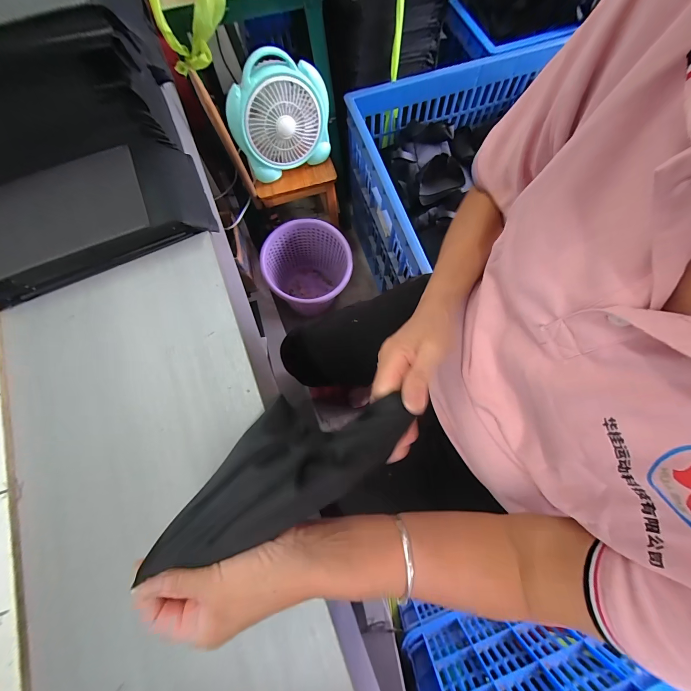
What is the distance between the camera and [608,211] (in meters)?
0.185

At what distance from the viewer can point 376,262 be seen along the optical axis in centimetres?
108.3

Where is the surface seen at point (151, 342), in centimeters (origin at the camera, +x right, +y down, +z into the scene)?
(-24.9, -0.4, 38.7)

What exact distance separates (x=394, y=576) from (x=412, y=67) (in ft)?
4.015

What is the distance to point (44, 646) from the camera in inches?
11.43

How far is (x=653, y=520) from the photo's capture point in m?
0.170

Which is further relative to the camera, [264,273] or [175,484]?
[264,273]

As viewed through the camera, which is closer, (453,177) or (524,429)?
(524,429)

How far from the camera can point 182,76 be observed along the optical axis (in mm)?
645

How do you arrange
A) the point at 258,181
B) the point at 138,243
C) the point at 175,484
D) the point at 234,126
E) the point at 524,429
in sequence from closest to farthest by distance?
the point at 524,429
the point at 175,484
the point at 138,243
the point at 234,126
the point at 258,181

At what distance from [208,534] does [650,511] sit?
28.0 cm

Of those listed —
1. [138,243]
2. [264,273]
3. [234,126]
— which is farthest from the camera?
[264,273]

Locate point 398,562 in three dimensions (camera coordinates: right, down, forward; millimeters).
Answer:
(42, 174, 242)

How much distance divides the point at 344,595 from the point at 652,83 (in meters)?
0.363

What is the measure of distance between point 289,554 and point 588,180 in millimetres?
322

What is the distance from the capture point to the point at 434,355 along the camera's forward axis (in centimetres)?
27.9

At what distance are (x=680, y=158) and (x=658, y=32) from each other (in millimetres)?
87

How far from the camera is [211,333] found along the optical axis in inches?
15.09

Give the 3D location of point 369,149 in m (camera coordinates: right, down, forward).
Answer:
(0.066, -0.544, 0.836)

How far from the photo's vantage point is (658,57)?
0.151 m

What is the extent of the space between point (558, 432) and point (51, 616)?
1.644 ft

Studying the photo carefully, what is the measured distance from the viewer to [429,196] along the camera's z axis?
2.915 feet

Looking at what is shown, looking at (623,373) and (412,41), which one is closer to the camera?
(623,373)
